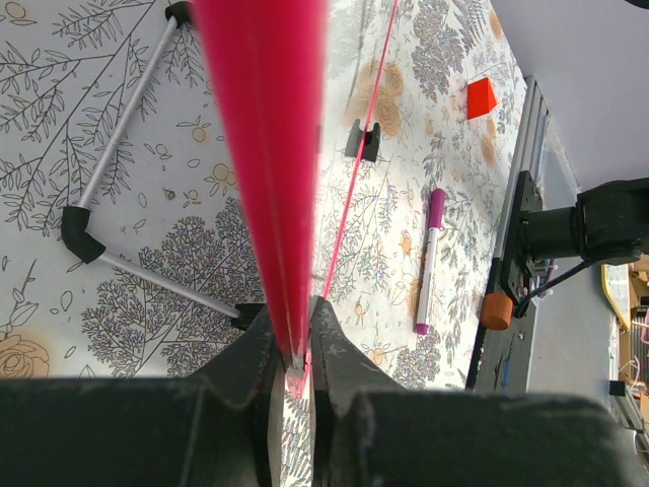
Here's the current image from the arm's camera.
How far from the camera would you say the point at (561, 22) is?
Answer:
Estimated at 0.665 metres.
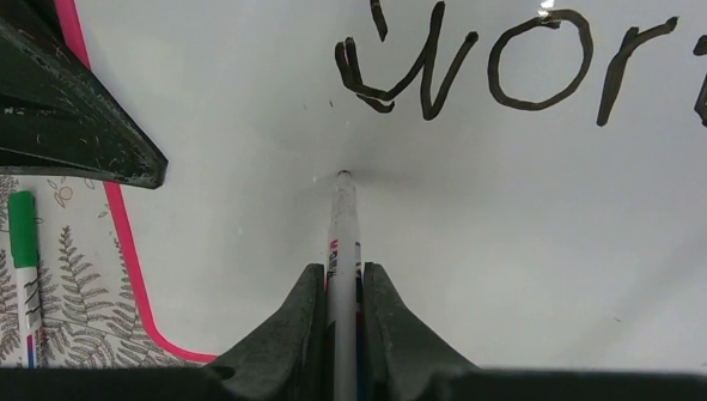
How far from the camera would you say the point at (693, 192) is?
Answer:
Estimated at 0.185 metres.
